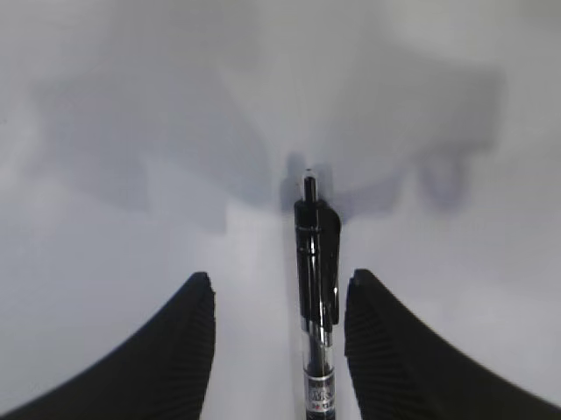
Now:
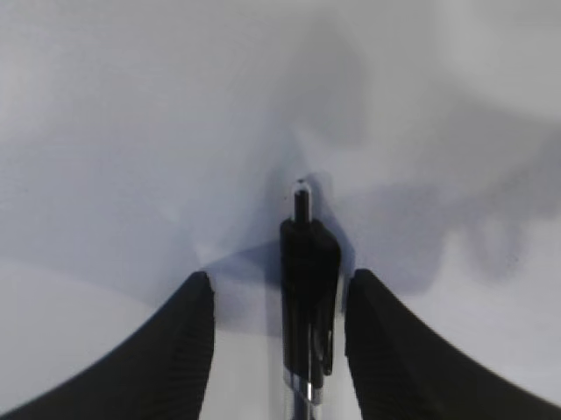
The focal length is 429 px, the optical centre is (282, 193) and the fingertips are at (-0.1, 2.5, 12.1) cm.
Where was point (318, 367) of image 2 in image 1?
[328, 315]
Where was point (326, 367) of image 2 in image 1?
[334, 317]
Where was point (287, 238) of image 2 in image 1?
[299, 213]
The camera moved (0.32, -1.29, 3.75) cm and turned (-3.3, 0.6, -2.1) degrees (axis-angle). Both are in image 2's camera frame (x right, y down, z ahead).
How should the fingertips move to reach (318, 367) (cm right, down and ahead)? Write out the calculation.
In image 1: (328, 315)
Lens distortion: small
With the camera's turn undone = (328, 315) rotated by (3.3, -0.6, 2.1) degrees = (319, 290)
Shift in y = 290 - 367 = -77 px
Pixels from centre = 290 - 193 = 97 px
Depth = (focal length * move down - pixels from centre * move ahead) / shift = (429 * (-1.29) - 97 * 3.75) / (-77) = (-553.41 - 363.75) / (-77) = -917.16 / (-77) = 11.9 cm
Right of the camera = (x - centre x) * depth / focal length = (318 - 282) * 11.9 / 429 = 1.0 cm
Down from the camera = (y - centre y) * depth / focal length = (367 - 193) * 11.9 / 429 = 4.8 cm
From the fingertips = (right, down, depth) - fingertips = (1.0, 4.8, 11.9) - (-0.1, 2.5, 12.1) = (1.1, 2.3, -0.2) cm
If I closed now, would that point be between the fingertips? no
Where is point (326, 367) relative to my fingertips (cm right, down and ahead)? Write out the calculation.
In image 1: (334, 317)
Lens distortion: small
With the camera's turn undone = (334, 317) rotated by (3.3, -0.6, 2.1) degrees = (325, 292)
Shift in y = 292 - 367 = -75 px
Pixels from centre = 292 - 193 = 99 px
Depth = (focal length * move down - pixels from centre * move ahead) / shift = (429 * (-1.29) - 99 * 3.75) / (-75) = (-553.41 - 371.25) / (-75) = -924.66 / (-75) = 12.3 cm
Right of the camera = (x - centre x) * depth / focal length = (326 - 282) * 12.3 / 429 = 1.3 cm
Down from the camera = (y - centre y) * depth / focal length = (367 - 193) * 12.3 / 429 = 5.0 cm
From the fingertips = (right, down, depth) - fingertips = (1.3, 5.0, 12.3) - (-0.1, 2.5, 12.1) = (1.4, 2.5, 0.2) cm
If I closed now, would that point be between the fingertips? no
